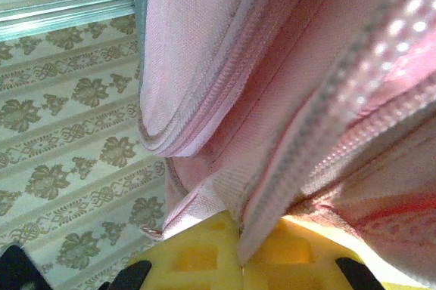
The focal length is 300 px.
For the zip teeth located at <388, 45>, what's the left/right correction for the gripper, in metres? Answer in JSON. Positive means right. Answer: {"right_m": 0.025}
